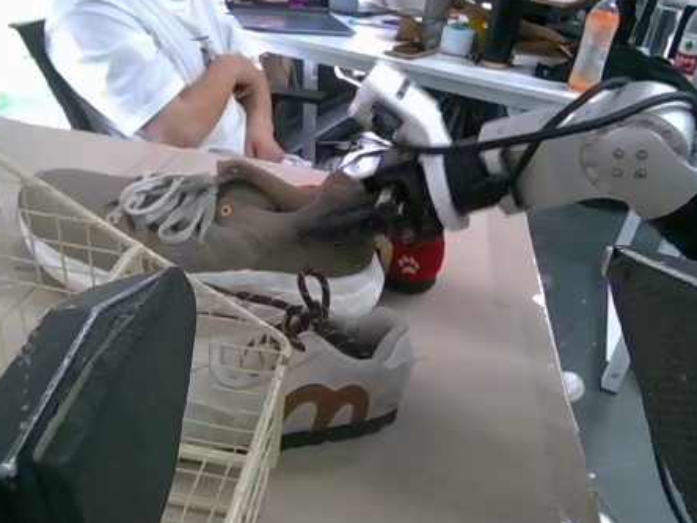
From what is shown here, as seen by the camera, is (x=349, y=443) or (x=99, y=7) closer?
(x=349, y=443)

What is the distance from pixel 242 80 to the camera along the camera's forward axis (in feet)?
3.475

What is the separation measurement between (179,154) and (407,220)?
404mm

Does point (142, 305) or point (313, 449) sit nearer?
point (142, 305)

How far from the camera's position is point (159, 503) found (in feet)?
0.268

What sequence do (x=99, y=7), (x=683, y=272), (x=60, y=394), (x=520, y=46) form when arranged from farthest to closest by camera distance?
(x=520, y=46)
(x=99, y=7)
(x=683, y=272)
(x=60, y=394)

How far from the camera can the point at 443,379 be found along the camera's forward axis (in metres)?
0.422

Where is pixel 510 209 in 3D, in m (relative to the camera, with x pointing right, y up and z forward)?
(0.105, 0.034, 0.402)

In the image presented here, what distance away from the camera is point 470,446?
1.234 feet

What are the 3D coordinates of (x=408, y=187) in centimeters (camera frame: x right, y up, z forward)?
(3.9, 4.8, 39.9)

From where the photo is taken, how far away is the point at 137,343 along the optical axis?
0.240ft

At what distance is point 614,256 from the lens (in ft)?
0.345

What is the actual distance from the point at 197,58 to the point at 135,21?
131mm

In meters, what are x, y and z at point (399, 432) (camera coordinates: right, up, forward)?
(0.031, -0.103, 0.377)

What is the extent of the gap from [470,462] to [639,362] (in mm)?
290

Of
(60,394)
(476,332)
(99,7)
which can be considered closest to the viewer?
(60,394)

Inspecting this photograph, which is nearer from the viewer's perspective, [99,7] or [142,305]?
[142,305]

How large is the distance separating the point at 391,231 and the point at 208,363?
0.163m

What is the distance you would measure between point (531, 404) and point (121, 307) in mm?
378

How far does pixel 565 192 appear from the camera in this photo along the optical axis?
37.7cm

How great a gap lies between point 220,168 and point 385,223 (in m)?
0.130

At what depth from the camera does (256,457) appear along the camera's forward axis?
24.7 centimetres

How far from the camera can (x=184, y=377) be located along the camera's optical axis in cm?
9.5
